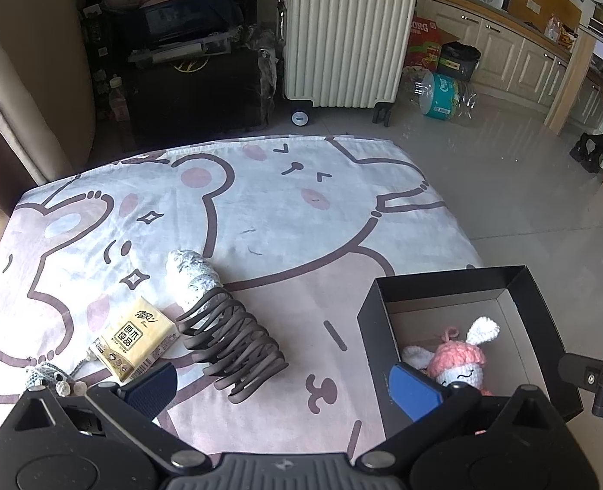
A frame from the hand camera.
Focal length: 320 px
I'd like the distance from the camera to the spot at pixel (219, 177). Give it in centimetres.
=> 45.4
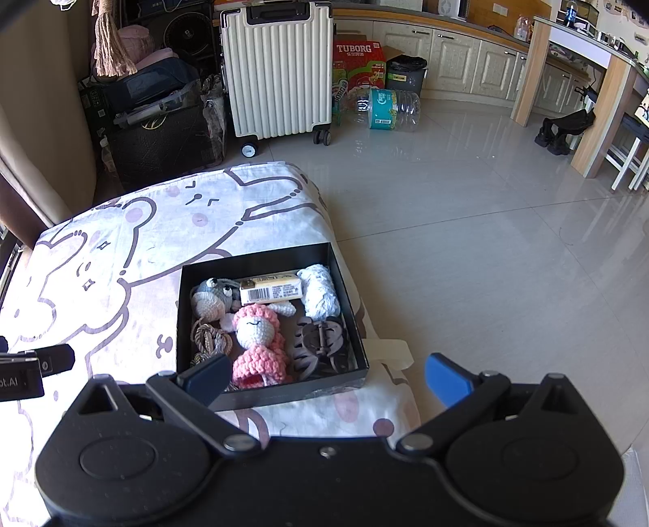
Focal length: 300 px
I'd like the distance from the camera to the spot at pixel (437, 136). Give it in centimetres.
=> 112.8
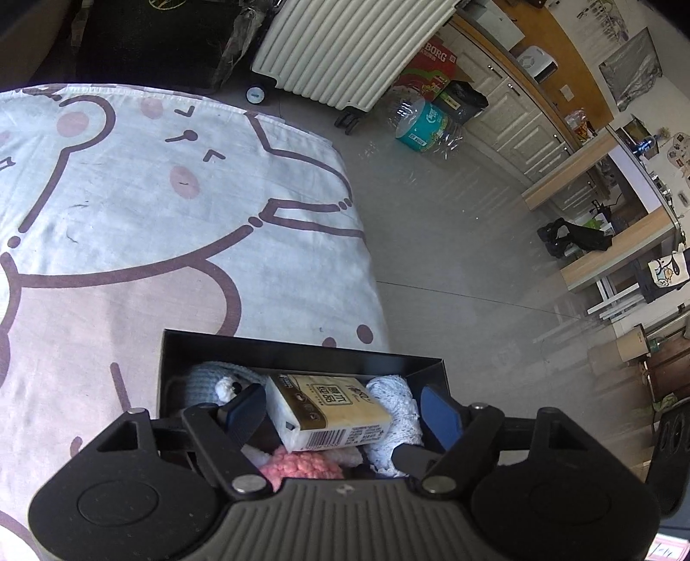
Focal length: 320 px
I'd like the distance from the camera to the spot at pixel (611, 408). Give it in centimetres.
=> 126.7
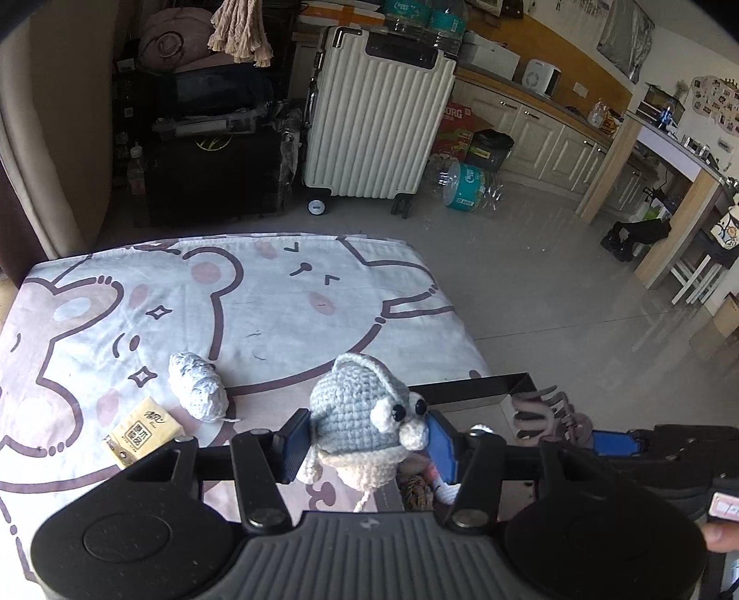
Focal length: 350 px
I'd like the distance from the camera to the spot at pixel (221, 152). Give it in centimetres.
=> 67.0
